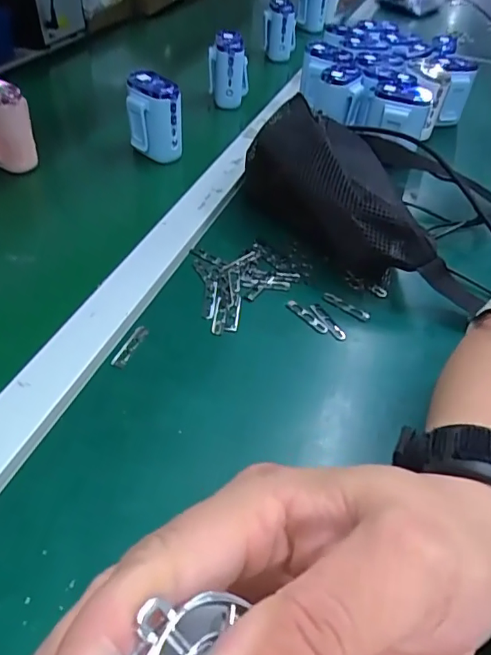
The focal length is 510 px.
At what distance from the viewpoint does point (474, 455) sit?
0.568 feet

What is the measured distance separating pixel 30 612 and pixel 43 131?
0.782 metres

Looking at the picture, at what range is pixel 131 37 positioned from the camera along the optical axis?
1.002 meters

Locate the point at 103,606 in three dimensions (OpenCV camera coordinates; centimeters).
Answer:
(-3.0, 5.8, 10.7)

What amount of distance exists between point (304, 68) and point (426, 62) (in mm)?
160

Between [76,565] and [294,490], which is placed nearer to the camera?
[294,490]

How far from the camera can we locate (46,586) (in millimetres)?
262

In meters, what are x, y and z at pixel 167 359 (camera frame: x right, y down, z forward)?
(-0.058, 0.024, 0.382)

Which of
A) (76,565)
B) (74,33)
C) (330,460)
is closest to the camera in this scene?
(76,565)

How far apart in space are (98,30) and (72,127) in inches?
7.81

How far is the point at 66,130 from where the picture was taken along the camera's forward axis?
883mm

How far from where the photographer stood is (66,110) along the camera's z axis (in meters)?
0.884

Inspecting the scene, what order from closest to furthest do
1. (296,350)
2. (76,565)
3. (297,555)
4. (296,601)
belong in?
(296,601)
(297,555)
(76,565)
(296,350)

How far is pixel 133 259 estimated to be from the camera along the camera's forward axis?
465mm

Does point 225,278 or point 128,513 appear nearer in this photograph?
point 128,513

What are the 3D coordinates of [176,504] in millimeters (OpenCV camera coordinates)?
(-41, 105, 301)

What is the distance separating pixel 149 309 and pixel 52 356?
0.084m

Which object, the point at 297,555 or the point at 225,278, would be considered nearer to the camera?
the point at 297,555

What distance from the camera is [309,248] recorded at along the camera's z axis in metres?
0.480

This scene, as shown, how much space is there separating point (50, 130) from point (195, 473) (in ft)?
2.424

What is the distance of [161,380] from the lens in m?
0.367

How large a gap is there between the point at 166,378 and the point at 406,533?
0.268 metres

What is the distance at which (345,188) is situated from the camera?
17.13 inches
